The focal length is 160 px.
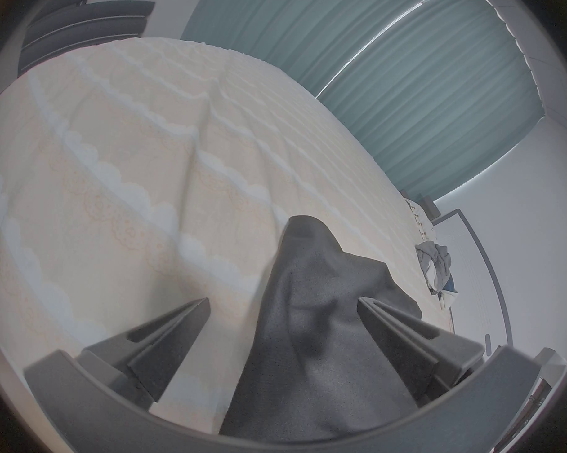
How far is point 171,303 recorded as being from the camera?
6.9 centimetres

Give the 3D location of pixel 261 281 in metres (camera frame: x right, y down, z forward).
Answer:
(-0.016, 0.040, 0.111)

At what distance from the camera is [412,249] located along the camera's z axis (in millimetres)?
531

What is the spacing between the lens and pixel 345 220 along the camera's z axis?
0.794ft

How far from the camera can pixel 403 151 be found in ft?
4.050

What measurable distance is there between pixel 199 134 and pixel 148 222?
4.05 inches

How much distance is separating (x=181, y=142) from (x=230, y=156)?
48 mm

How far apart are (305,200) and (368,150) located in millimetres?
1575

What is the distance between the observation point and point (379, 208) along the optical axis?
42.1cm

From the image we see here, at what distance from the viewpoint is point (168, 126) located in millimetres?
113

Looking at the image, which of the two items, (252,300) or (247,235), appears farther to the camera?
(247,235)

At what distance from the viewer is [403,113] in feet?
3.312

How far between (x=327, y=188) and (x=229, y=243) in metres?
0.196

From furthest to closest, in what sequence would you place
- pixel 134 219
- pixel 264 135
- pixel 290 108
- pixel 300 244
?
pixel 290 108 → pixel 264 135 → pixel 300 244 → pixel 134 219

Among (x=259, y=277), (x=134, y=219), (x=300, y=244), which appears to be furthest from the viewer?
(x=300, y=244)

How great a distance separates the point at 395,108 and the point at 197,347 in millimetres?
1755

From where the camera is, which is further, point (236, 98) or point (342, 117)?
point (342, 117)

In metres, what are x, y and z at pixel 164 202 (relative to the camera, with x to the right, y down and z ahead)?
(-0.078, -0.016, 0.090)

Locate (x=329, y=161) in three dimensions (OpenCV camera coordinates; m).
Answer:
(0.098, -0.139, 0.324)

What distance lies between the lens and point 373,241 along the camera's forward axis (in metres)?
0.280

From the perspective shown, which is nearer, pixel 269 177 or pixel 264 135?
pixel 269 177

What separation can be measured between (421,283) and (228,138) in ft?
2.207

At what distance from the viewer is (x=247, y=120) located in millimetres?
198
